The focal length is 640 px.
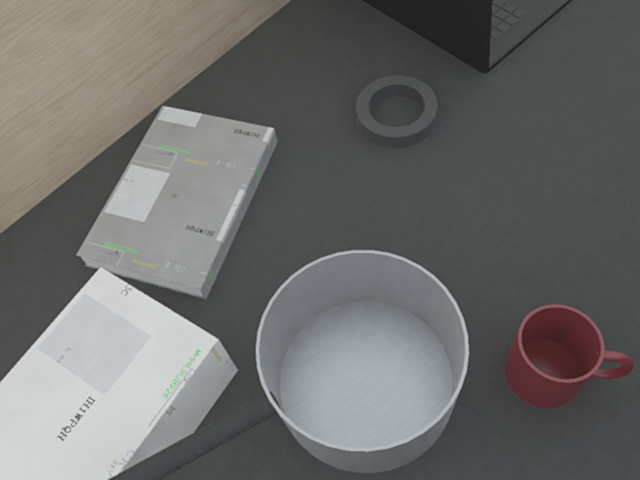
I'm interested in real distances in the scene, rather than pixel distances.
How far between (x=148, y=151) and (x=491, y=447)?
56.3cm

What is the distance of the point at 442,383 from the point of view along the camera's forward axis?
2.271 feet

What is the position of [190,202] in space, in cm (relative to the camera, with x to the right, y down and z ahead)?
(-16.4, -4.7, 81.6)

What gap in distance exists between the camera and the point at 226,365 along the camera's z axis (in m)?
0.692

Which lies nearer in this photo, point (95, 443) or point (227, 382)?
point (95, 443)

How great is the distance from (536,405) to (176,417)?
37.0 centimetres

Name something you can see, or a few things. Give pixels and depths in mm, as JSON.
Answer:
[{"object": "mug", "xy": [558, 355], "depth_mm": 695}, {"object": "pot", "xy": [347, 367], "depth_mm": 712}]

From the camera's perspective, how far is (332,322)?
0.740 meters

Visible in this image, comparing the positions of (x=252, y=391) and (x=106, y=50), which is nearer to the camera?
(x=252, y=391)

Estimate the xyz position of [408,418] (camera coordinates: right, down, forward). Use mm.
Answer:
(93, 188, 677)

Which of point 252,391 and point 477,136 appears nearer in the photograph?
point 252,391

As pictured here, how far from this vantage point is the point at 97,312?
67.4 cm

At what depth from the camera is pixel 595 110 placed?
86.1cm

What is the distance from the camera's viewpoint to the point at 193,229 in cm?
79.4

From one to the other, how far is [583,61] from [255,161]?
0.484m

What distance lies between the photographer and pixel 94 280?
69.4cm

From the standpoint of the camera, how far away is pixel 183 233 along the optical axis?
0.793m

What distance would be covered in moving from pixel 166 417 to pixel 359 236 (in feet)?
1.044
